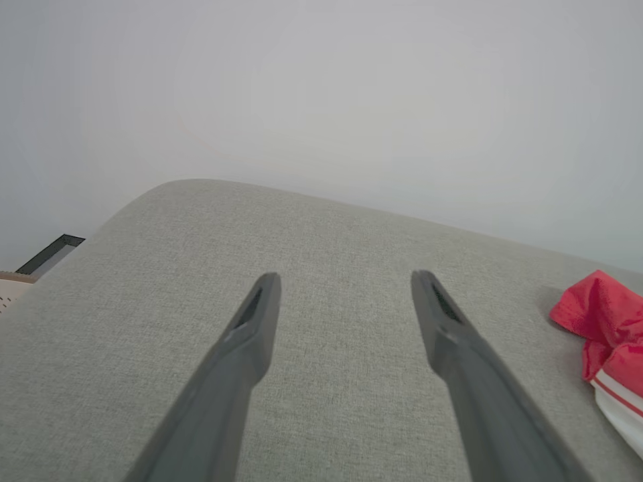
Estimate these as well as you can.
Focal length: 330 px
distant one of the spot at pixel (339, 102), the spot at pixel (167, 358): the spot at pixel (339, 102)
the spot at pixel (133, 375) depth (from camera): 23.2 cm
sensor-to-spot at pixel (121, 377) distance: 23.1 cm
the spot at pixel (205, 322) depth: 26.8 cm
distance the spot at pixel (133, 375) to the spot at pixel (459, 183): 54.5 cm
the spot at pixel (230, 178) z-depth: 61.7 cm
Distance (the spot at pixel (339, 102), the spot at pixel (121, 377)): 45.5 cm
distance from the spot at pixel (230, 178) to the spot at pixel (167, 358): 42.8 cm
